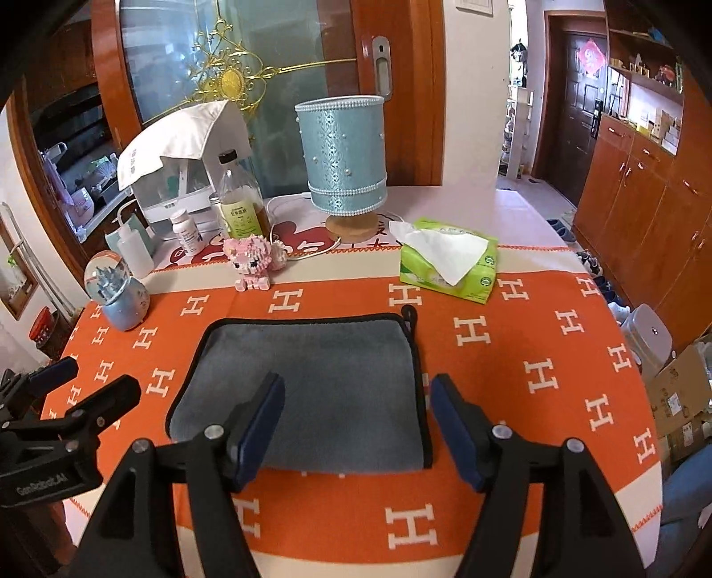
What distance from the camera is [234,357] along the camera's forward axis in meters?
0.328

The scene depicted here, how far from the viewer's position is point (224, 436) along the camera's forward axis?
7.8 cm

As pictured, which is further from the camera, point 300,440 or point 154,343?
point 154,343

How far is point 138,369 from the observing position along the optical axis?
0.330m

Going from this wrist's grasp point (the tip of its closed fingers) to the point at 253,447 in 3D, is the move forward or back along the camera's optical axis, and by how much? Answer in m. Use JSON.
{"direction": "back", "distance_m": 0.048}

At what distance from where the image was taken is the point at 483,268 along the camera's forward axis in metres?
0.323

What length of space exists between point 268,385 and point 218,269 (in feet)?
1.440

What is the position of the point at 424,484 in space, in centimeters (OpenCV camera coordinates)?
(6.7, 17.7, 22.2)

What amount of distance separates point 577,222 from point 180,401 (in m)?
2.450

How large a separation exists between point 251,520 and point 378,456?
0.155 meters

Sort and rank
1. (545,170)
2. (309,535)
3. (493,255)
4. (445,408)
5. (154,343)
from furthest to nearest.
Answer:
(545,170) → (154,343) → (493,255) → (309,535) → (445,408)

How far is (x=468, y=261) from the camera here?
32.9 cm

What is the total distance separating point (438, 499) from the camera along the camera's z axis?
0.210 m

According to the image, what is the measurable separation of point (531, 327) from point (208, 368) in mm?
447

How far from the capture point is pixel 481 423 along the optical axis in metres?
0.084

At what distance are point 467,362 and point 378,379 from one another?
0.113 meters

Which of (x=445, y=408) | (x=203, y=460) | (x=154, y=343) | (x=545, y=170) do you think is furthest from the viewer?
(x=545, y=170)

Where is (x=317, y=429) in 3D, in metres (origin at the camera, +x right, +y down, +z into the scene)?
(-0.040, 0.128, 0.259)

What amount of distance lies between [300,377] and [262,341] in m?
0.078

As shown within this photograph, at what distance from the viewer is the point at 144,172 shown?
0.398 meters

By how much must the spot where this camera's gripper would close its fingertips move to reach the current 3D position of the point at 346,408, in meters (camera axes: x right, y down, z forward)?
(-0.012, 0.072, 0.144)

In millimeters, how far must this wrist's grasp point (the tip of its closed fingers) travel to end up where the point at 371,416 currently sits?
155

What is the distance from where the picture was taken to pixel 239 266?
1.300ft

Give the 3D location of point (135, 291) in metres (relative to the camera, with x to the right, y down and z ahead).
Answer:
(-0.405, -0.025, 0.375)

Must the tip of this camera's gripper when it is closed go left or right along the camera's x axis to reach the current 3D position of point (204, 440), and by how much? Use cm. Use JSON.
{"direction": "left", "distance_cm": 5.3}

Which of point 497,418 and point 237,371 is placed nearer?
point 497,418

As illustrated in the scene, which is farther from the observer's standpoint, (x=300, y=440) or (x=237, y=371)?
(x=237, y=371)
